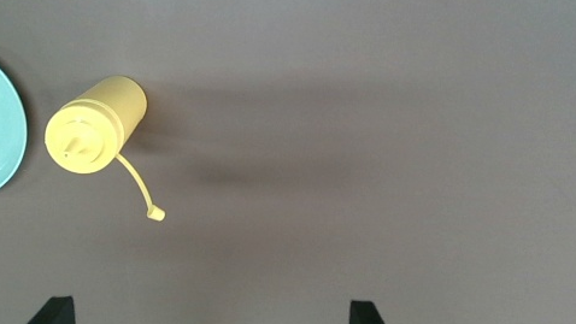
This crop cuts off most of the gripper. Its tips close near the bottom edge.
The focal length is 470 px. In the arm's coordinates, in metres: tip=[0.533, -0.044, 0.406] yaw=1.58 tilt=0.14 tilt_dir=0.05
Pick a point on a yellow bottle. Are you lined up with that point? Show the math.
Yellow bottle: pixel (94, 125)
Where the gripper would land: (233, 103)
Gap right in the image ≈ -0.114 m
Gap up in the image ≈ 0.013 m, ignoring height (the point only appears below the landing spot because of the viewpoint)
Image right, in the arm's axes = (cos(yaw), sin(yaw)) = (cos(1.58), sin(1.58)) = (-0.009, 1.000)
Image up, in the arm's axes = (-sin(yaw), cos(yaw)) = (-1.000, -0.009)
Move = gap right × image right + gap up × image up = -0.114 × (-0.009, 1.000) + 0.013 × (-1.000, -0.009) = (-0.012, -0.114) m
Target = tip + move = (0.533, -0.044) + (-0.012, -0.114) = (0.521, -0.158) m
Distance to move = √((-0.012)² + (-0.114)²) = 0.115 m
Lined up (within 0.02 m)? 0.115 ≥ 0.02, so no
